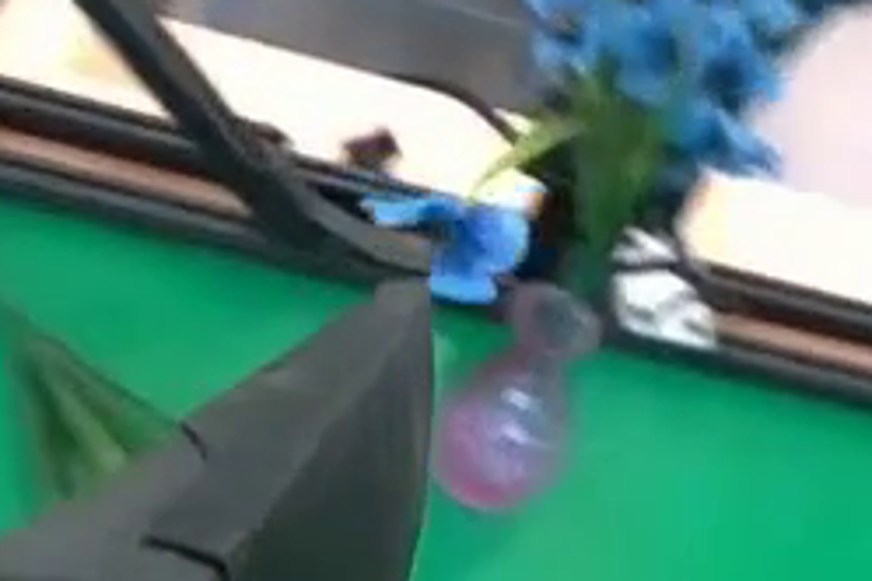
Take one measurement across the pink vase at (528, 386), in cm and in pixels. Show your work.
Real span ≈ 10.3 cm
Opposite edges: (469, 506), (572, 300)
Span in the image = √((572 - 469)² + (506 - 300)²) = 230 px
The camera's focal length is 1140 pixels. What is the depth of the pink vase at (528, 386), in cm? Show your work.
Depth = focal length × real span / span in the image = 1140 × 10.3 / 230 = 51.1 cm
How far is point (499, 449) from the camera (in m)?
0.480
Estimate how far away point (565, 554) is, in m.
0.508
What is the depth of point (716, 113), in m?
0.377
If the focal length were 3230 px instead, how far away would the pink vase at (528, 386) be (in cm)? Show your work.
Depth = focal length × real span / span in the image = 3230 × 10.3 / 230 = 144.6 cm
